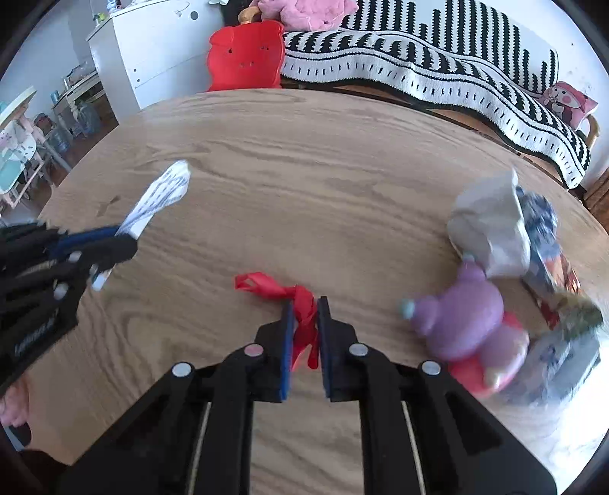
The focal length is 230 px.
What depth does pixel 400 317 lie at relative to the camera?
0.427ft

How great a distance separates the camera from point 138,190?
205mm

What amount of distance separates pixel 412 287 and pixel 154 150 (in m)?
0.337

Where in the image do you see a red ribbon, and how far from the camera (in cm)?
[278, 291], 13.2 cm

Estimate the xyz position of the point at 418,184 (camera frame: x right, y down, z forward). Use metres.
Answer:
(0.100, -0.060, 0.189)

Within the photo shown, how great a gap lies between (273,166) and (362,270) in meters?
0.125

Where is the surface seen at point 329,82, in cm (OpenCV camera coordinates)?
(8.4, -62.6, 71.6)

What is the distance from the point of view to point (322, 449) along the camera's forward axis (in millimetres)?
92

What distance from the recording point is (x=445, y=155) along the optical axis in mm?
216

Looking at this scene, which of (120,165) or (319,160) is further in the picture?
(120,165)

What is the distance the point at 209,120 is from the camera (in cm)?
27.3

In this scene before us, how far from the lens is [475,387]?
0.267 ft

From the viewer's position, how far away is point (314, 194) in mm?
184

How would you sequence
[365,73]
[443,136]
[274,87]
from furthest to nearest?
[274,87]
[365,73]
[443,136]

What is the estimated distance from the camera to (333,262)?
15.2 cm

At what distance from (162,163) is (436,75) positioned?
83.6 cm

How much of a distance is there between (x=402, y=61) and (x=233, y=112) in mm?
667

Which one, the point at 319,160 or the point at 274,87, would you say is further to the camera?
the point at 274,87
